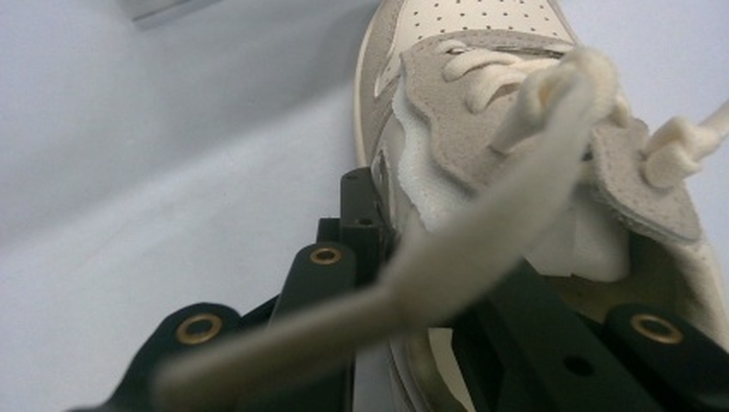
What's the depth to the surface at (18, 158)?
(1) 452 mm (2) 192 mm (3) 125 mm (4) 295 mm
(3) 125 mm
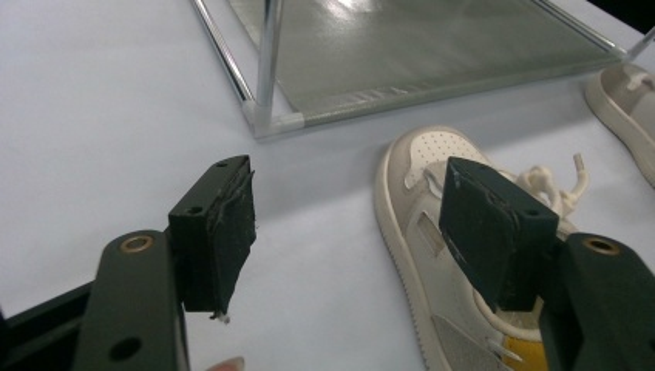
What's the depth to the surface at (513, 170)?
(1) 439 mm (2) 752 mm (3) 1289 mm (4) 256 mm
(4) 256 mm
